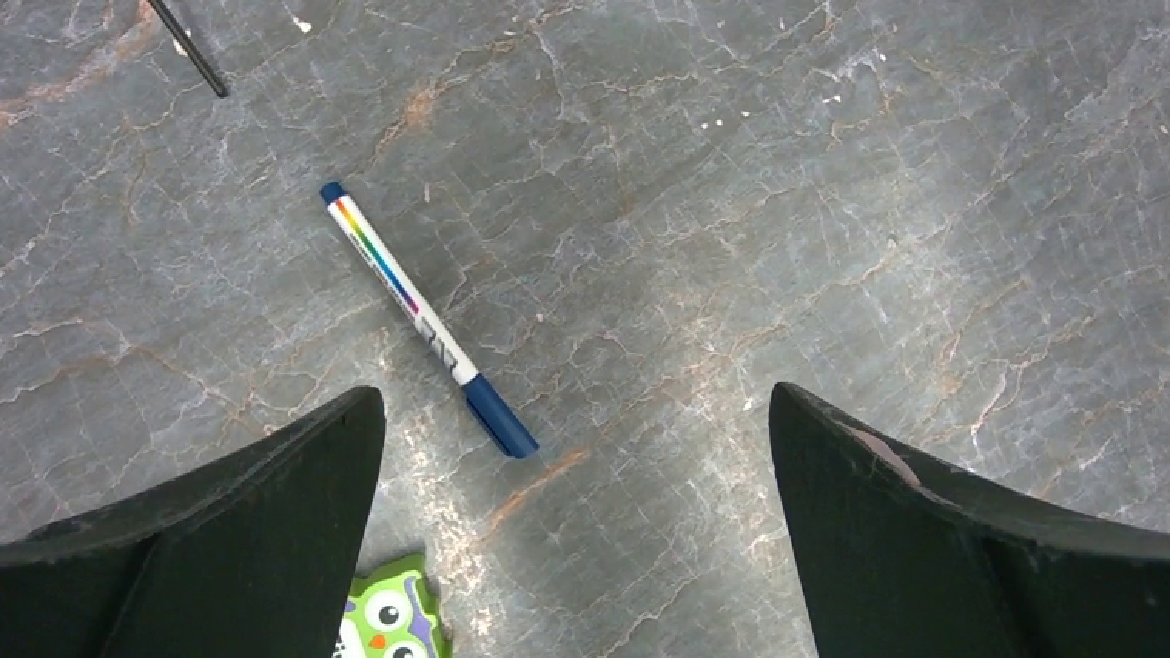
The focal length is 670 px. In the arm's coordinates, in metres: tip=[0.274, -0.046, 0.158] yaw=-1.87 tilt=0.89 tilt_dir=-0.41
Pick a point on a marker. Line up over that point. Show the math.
Marker: pixel (492, 412)
Going straight down, the gripper lands at: (529, 360)
Gap right in the picture ≈ -0.016 m
Gap up in the picture ≈ -0.022 m
Picture right, in the arm's axes = (cos(yaw), sin(yaw)) = (cos(-1.87), sin(-1.87)) = (-0.295, -0.956)
Picture up, in the arm's axes = (-sin(yaw), cos(yaw)) = (0.956, -0.295)
Move = gap right × picture right + gap up × picture up = -0.016 × (-0.295, -0.956) + (-0.022) × (0.956, -0.295) = (-0.016, 0.022) m
New position = tip + move = (0.274, -0.046) + (-0.016, 0.022) = (0.258, -0.024) m
Length of the move = √((-0.016)² + 0.022²) = 0.027 m
Already lined up (within 0.02 m)? 0.027 ≥ 0.02, so no
